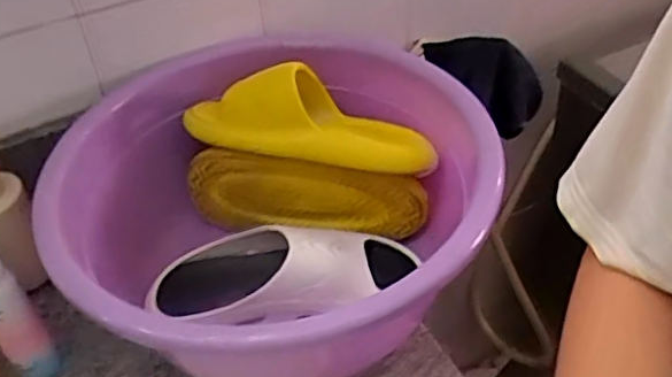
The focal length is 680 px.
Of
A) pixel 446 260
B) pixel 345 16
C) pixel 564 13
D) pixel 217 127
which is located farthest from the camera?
pixel 564 13

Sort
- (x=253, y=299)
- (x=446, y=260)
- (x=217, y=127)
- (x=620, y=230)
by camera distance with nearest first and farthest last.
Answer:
(x=620, y=230) → (x=446, y=260) → (x=253, y=299) → (x=217, y=127)

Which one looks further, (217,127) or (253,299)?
(217,127)

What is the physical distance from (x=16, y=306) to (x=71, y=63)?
11.14 inches

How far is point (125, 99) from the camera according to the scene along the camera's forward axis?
0.726 meters

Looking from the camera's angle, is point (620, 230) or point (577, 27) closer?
point (620, 230)

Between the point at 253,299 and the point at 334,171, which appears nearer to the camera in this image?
the point at 253,299

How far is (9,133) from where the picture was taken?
73.2 cm

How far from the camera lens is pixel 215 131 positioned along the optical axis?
28.16 inches

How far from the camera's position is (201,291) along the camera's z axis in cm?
70.6

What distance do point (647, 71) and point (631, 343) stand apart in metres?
0.162

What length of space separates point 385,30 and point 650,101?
575 millimetres

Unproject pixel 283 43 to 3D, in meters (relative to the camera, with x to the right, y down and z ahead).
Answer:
(-0.062, -0.171, 0.792)

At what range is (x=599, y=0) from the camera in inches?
40.05

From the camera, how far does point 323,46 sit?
0.772 meters

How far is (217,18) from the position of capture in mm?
793

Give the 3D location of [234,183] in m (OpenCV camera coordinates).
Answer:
(-0.112, -0.006, 0.748)

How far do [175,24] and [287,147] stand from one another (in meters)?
0.206

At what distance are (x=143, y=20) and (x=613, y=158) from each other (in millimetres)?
537

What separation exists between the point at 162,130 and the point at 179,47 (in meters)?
0.105

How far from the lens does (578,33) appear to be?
1.038 metres

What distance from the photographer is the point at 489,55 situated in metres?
0.821

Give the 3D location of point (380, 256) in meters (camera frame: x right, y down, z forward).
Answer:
(0.047, 0.072, 0.720)
